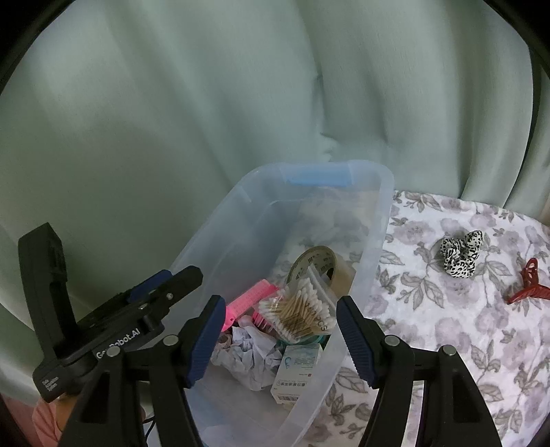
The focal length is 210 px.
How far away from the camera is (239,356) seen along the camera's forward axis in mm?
225

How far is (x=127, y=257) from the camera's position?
0.237m

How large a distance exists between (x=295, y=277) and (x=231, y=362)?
14.5 centimetres

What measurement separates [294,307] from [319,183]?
0.159 m

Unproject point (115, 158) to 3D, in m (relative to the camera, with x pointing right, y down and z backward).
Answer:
(-0.207, -0.105, -0.193)

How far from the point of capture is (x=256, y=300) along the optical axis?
0.292m

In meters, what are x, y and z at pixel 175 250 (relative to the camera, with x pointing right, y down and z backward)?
(-0.164, 0.014, -0.308)

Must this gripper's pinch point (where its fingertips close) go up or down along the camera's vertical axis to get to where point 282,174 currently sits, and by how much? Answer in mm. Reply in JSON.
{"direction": "up", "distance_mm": 131}

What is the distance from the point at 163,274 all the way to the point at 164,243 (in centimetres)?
10.6

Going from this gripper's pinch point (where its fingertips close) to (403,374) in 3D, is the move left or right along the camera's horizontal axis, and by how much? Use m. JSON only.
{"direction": "right", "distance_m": 0.041}

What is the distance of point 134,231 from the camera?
0.248m

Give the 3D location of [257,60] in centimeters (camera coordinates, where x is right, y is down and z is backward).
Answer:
(-3.1, -27.4, -23.1)

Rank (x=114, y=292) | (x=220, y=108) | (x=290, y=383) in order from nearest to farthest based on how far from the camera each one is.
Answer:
(x=290, y=383) → (x=114, y=292) → (x=220, y=108)

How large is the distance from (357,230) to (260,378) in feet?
0.953

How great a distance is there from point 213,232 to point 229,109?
0.705 feet

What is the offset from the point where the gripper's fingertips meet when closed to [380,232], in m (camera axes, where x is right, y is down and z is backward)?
(0.080, -0.044, -0.026)

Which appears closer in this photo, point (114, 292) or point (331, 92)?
point (114, 292)

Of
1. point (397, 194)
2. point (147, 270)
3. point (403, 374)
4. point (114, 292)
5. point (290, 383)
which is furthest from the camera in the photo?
point (397, 194)

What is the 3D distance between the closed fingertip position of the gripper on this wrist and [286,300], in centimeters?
10.8

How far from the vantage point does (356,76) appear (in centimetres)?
22.4

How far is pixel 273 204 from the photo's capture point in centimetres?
33.3

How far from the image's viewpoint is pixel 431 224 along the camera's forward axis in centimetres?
30.7

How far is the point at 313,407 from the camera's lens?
3.65 inches

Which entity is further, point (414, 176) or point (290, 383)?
point (414, 176)

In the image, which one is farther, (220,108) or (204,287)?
(220,108)

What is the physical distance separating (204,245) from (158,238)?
0.090 m

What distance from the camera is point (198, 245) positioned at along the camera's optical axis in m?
0.251
